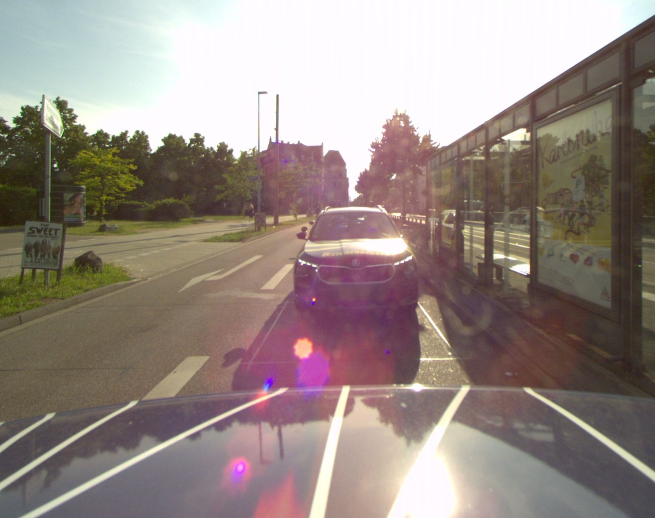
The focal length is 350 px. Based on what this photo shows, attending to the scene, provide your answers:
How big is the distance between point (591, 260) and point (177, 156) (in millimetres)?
56499

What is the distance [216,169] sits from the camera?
57778mm

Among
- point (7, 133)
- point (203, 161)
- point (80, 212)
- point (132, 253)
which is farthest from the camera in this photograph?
point (203, 161)

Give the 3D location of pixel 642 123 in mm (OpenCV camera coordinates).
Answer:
(2371, -1006, 2399)

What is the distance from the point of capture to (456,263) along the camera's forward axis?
6.78 metres

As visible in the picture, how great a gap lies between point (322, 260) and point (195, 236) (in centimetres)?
1570

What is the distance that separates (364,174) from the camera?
33629 mm

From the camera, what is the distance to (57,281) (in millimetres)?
7658

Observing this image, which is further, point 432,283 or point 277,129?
point 277,129

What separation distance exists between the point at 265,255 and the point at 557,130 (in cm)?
1061

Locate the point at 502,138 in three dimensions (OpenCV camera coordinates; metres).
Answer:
(2.39, -1.63, 4.47)

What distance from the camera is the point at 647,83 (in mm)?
2172

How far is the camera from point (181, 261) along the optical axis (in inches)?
451

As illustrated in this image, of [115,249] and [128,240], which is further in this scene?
[128,240]

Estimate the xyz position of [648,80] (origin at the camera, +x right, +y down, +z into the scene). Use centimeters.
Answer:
(226, -124, 220)

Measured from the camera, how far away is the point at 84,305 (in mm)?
6558

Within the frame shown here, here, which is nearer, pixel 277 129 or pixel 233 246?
pixel 233 246

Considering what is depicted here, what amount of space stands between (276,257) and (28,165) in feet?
129

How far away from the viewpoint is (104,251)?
1282 centimetres

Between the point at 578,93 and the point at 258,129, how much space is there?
811 inches

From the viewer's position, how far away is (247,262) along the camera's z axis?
11.3 m

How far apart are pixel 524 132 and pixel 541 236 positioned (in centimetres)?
123

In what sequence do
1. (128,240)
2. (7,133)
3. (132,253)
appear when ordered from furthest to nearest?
1. (7,133)
2. (128,240)
3. (132,253)
